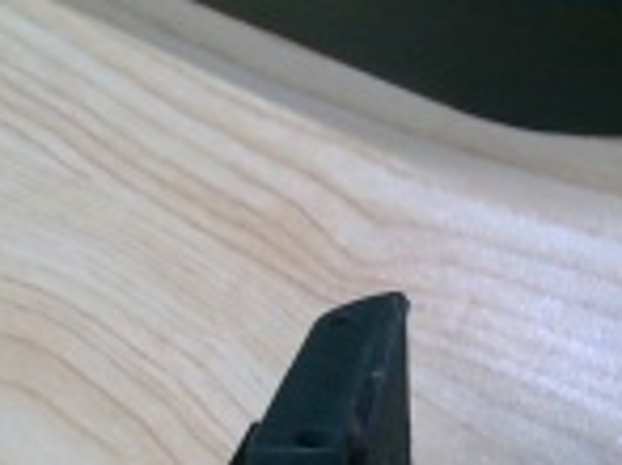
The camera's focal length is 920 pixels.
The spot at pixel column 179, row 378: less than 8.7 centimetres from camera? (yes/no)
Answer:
No
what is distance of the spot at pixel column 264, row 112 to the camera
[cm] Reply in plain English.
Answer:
Depth: 18.8 centimetres.
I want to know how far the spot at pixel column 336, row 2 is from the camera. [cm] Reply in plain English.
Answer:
About 17.0 centimetres.
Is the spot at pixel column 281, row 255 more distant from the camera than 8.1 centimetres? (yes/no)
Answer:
Yes
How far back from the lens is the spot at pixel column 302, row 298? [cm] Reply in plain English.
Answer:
Estimated at 15.5 centimetres.
